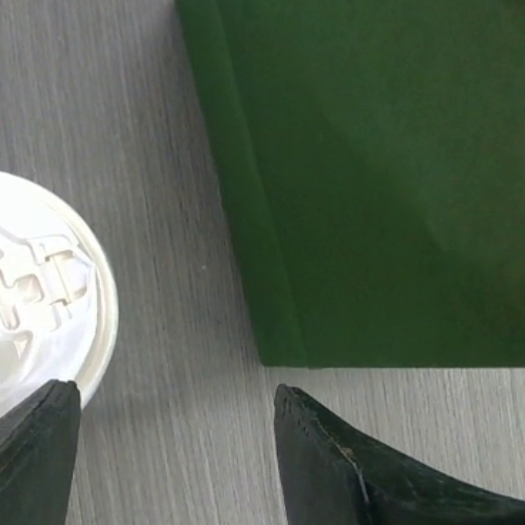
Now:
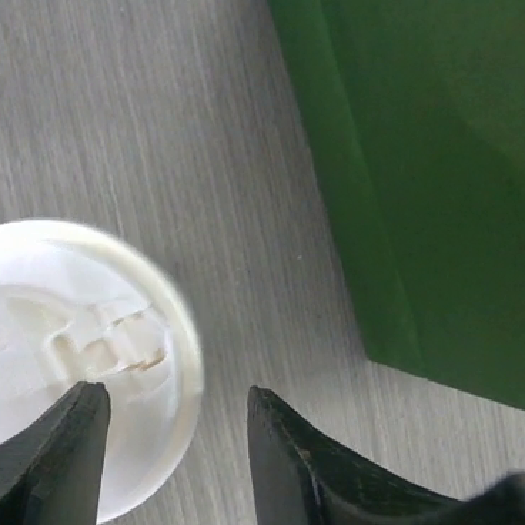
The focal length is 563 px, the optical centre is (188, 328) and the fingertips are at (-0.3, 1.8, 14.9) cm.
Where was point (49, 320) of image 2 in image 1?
out of view
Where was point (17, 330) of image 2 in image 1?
out of view
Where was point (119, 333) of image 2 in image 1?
[49, 268]
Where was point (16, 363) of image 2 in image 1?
out of view
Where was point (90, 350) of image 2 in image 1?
[21, 283]
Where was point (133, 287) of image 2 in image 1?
[66, 228]
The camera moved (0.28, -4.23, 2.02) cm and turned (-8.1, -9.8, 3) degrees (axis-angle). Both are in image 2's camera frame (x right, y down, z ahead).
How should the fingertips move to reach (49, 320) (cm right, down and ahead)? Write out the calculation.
Same point in image 1: out of view, so can't triangulate
Depth by eye ≈ 15.0 cm
Right of the camera = (x - centre x) × depth / focal length = (49 - 188) × 15.0 / 563 = -3.7 cm
Down from the camera = (y - centre y) × depth / focal length = (320 - 328) × 15.0 / 563 = -0.2 cm
Offset = (right, down, depth) - fingertips = (-3.7, -0.2, 15.0) - (-0.3, 1.8, 14.9) = (-3.4, -2.0, 0.1) cm
Between the fingers? no
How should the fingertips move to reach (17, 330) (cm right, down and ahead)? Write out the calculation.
Same point in image 1: out of view, so can't triangulate
Depth by eye ≈ 15.0 cm
Right of the camera = (x - centre x) × depth / focal length = (17 - 188) × 15.0 / 563 = -4.6 cm
Down from the camera = (y - centre y) × depth / focal length = (330 - 328) × 15.0 / 563 = 0.1 cm
Offset = (right, down, depth) - fingertips = (-4.6, 0.1, 15.0) - (-0.3, 1.8, 14.9) = (-4.3, -1.7, 0.1) cm
Between the fingers? maybe
